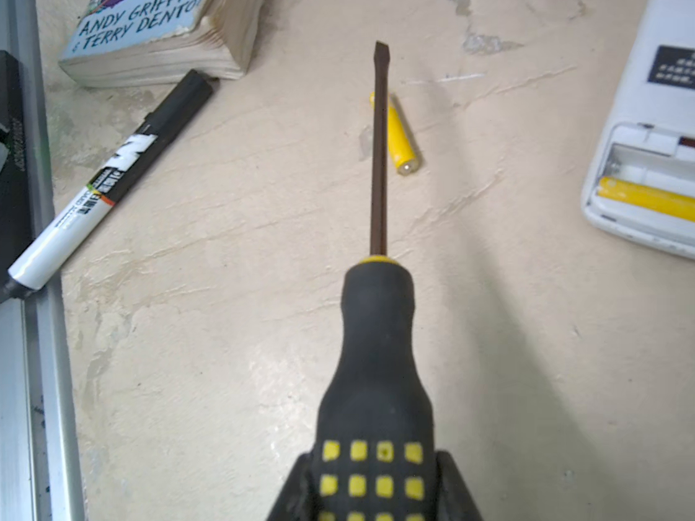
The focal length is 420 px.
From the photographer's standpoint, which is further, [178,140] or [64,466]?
[178,140]

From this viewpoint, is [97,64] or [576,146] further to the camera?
[97,64]

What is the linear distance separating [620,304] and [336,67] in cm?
17.0

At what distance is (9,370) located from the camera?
0.225 metres

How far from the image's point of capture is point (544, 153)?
0.167 metres

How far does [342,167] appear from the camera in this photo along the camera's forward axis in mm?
198

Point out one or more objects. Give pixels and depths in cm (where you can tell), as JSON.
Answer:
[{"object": "batteries", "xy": [671, 204], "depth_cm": 13.5}, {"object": "screwdriver", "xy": [376, 322]}]

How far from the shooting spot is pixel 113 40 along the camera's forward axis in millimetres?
250

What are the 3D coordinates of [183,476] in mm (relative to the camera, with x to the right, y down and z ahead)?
(-65, 80, 174)

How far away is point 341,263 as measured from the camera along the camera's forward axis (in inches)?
7.14

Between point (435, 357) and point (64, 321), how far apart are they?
0.189 metres

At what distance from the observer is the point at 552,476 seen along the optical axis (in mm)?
132

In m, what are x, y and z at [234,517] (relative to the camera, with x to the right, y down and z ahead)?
(-0.041, 0.089, 0.162)

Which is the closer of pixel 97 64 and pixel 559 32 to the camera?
pixel 559 32

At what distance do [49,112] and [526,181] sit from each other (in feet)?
1.008

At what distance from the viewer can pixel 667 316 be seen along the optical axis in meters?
0.134

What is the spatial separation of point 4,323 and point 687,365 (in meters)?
0.312

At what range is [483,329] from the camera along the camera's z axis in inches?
6.02
